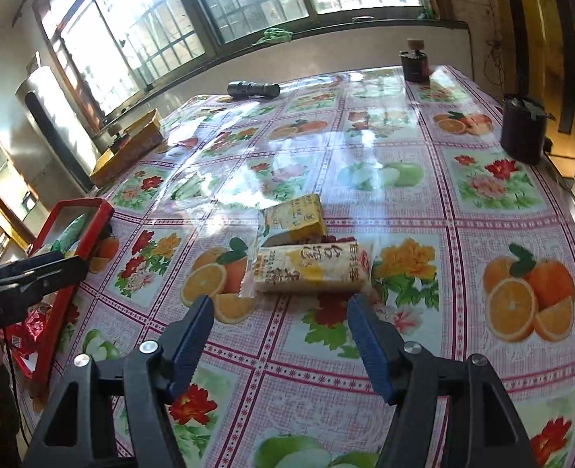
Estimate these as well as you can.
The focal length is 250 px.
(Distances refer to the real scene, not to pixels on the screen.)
The distance from pixel x=417, y=53 to pixel x=154, y=211 is 54.5 centimetres.
Going straight from pixel x=200, y=371 to pixel x=332, y=434 covers 10.0 centimetres.
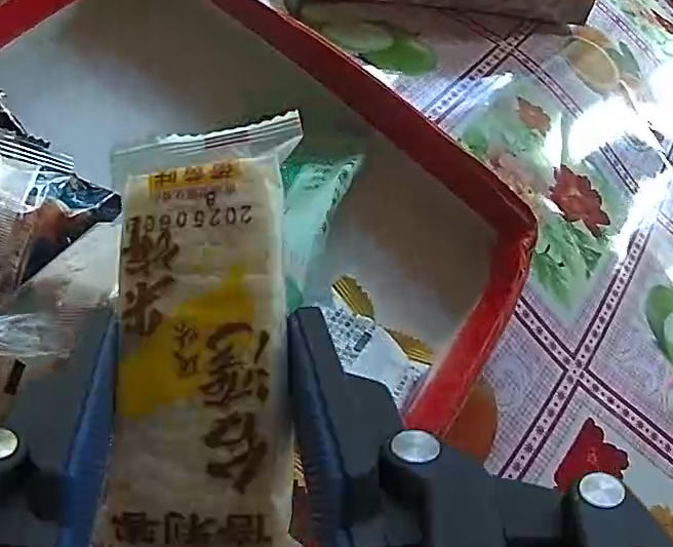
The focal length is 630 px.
The distance from pixel x=279, y=143 to pixel x=304, y=364 is 4.9 centimetres.
Going straight from pixel x=27, y=439 to pixel x=290, y=29 covers 18.8 centimetres.
